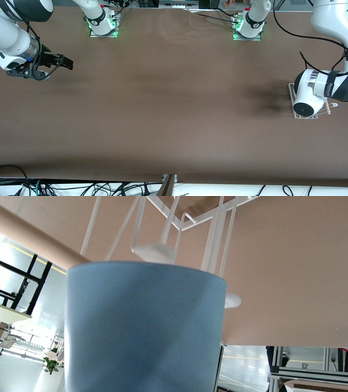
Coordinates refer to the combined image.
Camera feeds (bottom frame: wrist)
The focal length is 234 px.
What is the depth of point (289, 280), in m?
0.402
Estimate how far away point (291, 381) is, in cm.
126.1
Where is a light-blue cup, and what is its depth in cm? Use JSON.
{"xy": [143, 367], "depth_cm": 8.7}
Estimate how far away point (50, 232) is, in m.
0.431
